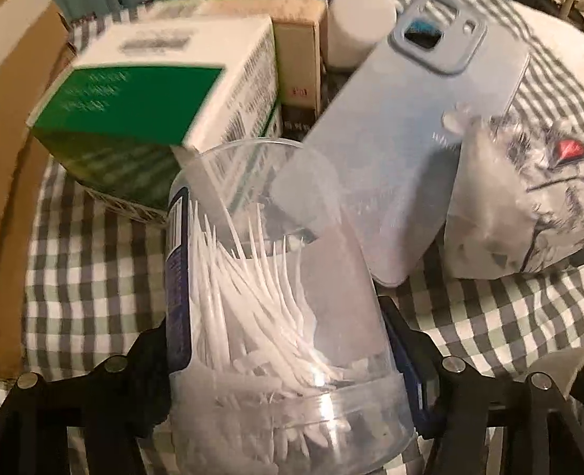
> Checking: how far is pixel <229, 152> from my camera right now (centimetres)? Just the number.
10.4
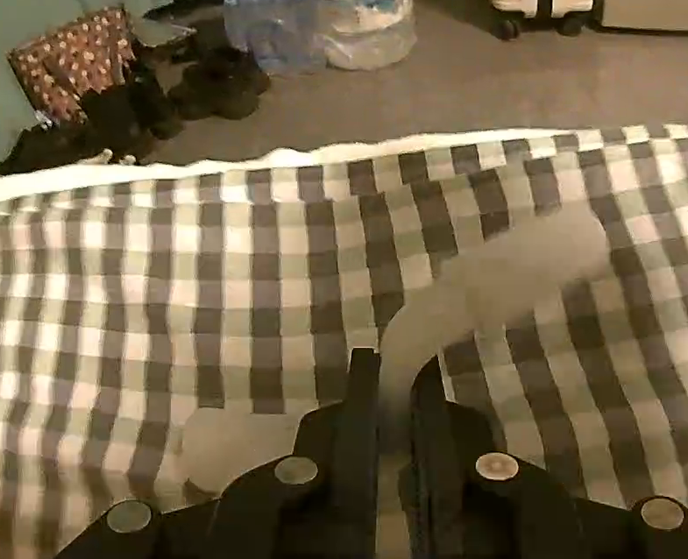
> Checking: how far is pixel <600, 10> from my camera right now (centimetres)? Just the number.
118.1
